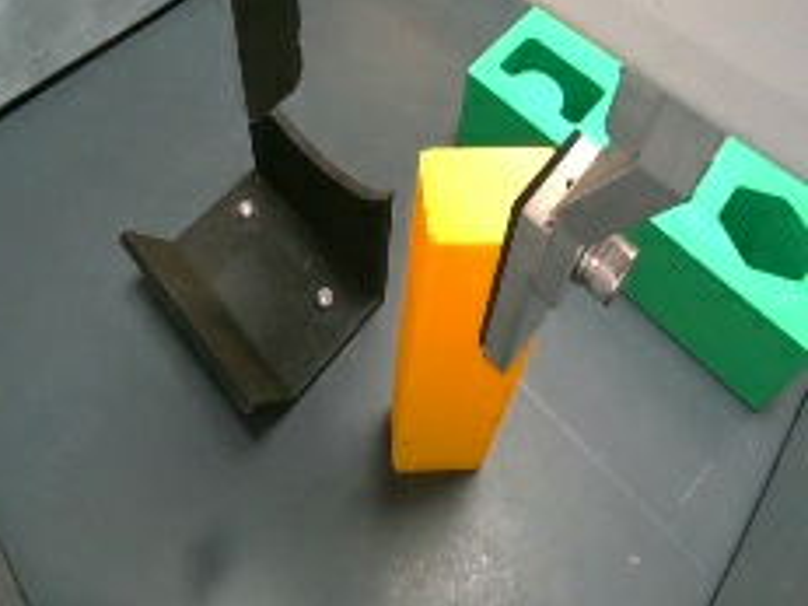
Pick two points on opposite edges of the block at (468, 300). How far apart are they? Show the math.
Real size ~ 14.4 cm
Endpoints: (451, 466), (485, 149)
Apparent size = sqrt((485 - 451)**2 + (466 - 149)**2) = 319 px
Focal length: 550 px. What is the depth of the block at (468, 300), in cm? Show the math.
Distance = focal length * real size / apparent size = 550 * 14.4 / 319 = 24.8 cm
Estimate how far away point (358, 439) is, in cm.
30.7
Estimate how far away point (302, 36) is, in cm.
45.9
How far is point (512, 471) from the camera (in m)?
0.300
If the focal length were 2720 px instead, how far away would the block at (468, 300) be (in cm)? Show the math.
Distance = focal length * real size / apparent size = 2720 * 14.4 / 319 = 122.8 cm
